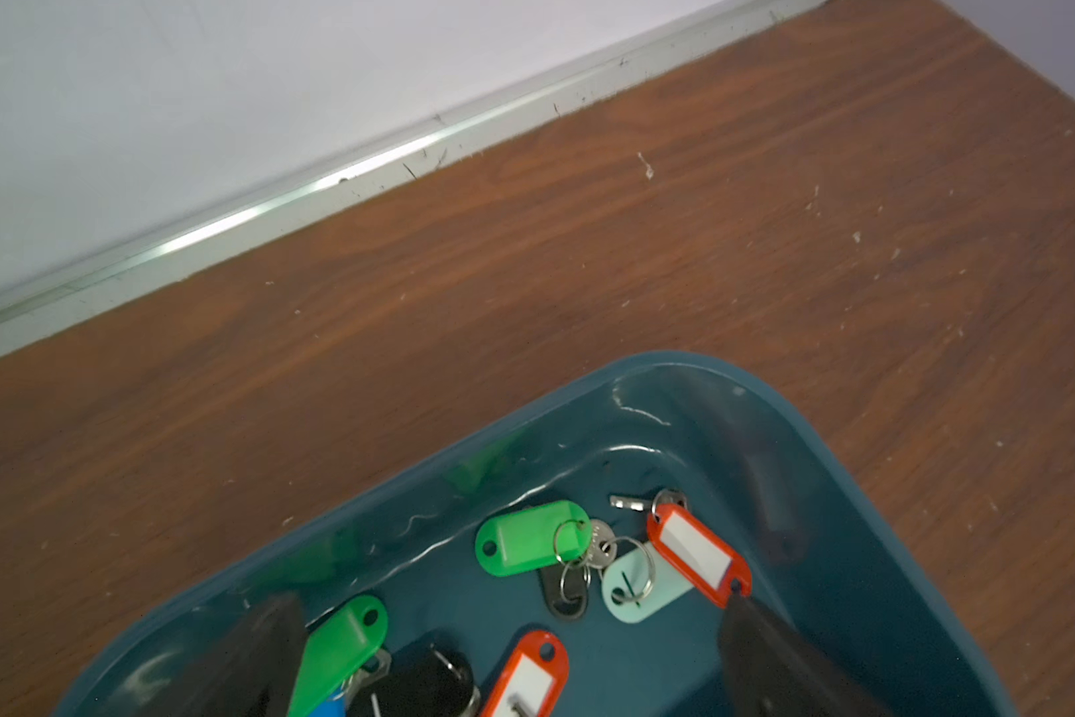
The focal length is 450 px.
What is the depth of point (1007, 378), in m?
0.23
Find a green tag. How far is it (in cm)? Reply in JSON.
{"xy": [348, 638], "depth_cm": 17.0}
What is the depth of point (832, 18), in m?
0.34
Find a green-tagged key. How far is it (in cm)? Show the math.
Pixel: (516, 538)
Opposite edges: (476, 553), (590, 524)
Size in pixels = √((590 − 476)² + (553 − 524)²) = 118 px
Actual size ≈ 4.9 cm
Distance = focal length × actual size ÷ size in pixels = 450 × 4.9 ÷ 118 = 18.7 cm
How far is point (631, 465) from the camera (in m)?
0.20
